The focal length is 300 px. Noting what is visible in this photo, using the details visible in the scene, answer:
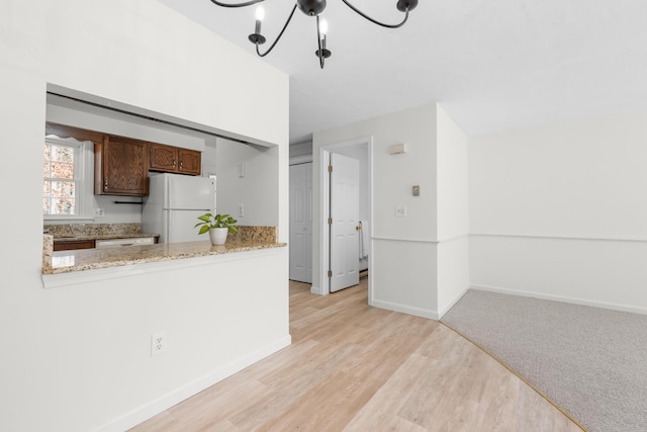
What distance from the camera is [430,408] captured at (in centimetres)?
175

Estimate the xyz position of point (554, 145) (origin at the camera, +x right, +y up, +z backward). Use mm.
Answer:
(3069, 940, -3922)

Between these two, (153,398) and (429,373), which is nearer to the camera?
(153,398)

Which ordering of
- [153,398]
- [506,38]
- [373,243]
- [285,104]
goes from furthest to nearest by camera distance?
[373,243] → [285,104] → [506,38] → [153,398]

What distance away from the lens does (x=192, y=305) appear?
1869 millimetres

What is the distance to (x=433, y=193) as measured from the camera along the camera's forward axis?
321 centimetres

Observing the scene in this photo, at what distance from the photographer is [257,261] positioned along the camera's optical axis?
232cm

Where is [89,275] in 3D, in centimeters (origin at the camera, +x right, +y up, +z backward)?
(-114, -29, -143)

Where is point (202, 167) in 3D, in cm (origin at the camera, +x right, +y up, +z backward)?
(-222, 89, -542)

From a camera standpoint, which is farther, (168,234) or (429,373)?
(168,234)

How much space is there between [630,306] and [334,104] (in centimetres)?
417

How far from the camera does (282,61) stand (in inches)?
93.0

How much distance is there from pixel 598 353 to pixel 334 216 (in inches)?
119

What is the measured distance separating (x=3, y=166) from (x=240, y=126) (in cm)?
129

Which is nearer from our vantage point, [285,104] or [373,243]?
[285,104]

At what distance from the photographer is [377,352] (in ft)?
8.04

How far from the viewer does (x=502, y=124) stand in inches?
157

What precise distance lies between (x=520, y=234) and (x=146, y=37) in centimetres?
471

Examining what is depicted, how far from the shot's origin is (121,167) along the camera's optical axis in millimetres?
4051

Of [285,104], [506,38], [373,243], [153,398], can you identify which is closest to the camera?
[153,398]

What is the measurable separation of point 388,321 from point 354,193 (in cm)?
216

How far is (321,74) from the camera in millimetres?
2596

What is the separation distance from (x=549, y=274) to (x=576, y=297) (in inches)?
15.0
